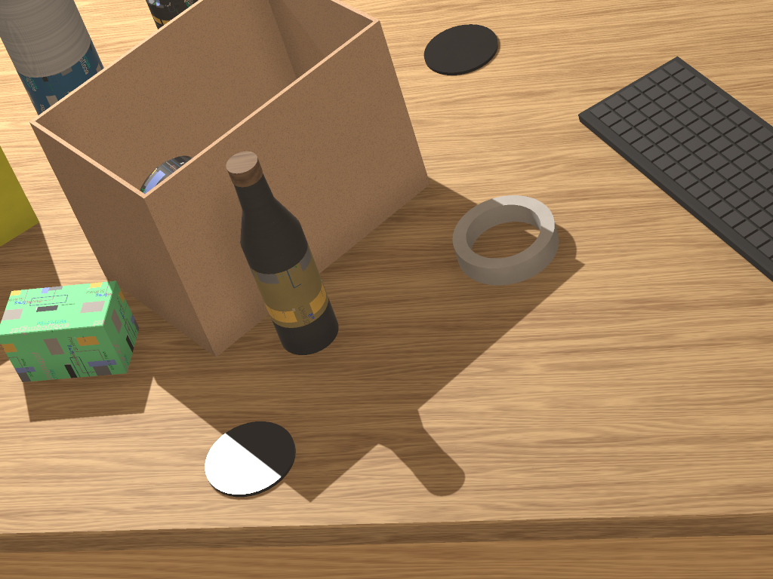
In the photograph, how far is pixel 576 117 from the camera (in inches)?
79.04

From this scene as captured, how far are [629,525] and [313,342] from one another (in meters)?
0.386

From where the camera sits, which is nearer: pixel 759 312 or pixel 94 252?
pixel 759 312

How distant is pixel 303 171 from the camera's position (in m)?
1.857

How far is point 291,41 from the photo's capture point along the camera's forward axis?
2.019 m

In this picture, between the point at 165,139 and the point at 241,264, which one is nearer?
the point at 241,264

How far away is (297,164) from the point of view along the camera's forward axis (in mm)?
1849

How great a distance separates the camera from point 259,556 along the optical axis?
276.1cm

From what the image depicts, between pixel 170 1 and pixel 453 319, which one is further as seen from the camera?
pixel 170 1

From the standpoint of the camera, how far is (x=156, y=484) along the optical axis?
1.785 m

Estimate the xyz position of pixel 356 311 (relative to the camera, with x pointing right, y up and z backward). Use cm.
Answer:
(-3.0, -2.2, -188.2)

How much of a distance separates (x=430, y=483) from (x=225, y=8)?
574 mm

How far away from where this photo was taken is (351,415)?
1.786 metres

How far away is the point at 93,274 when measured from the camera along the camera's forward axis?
6.632 ft

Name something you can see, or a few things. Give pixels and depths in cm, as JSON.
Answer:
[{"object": "bottle", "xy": [281, 262], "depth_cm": 177.0}]

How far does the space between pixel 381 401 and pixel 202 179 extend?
0.269 metres

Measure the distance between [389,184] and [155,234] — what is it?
0.930 feet

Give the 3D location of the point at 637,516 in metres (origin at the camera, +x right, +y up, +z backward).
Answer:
(0.216, -0.196, -1.622)
